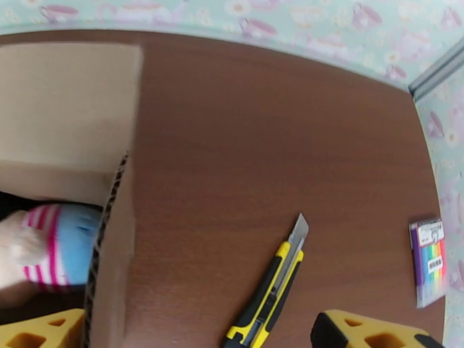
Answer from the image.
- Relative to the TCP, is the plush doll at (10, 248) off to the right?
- No
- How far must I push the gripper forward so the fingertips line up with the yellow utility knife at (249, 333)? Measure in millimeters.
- 112 millimeters
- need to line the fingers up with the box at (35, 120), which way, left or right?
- Left
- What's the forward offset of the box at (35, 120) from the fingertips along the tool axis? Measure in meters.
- 0.08 meters
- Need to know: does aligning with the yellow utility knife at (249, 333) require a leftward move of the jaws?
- No
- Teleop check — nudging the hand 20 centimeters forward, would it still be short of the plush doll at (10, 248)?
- No
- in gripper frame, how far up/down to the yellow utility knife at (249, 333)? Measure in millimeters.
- Down by 186 millimeters
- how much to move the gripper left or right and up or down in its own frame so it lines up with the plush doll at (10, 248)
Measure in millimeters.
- Left by 149 millimeters, then down by 44 millimeters
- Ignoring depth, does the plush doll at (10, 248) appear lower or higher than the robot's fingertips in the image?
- Higher
